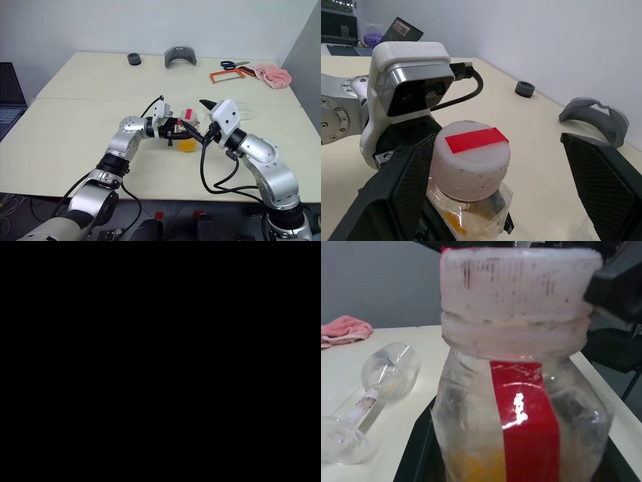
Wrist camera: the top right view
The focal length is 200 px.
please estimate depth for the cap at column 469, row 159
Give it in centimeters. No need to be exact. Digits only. 9
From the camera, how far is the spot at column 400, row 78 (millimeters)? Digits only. 109
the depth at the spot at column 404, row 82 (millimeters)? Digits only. 109
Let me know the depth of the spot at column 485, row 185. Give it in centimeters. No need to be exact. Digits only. 10
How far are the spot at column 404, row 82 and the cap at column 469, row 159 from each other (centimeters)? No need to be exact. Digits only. 6
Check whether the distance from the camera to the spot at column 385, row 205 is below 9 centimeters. yes
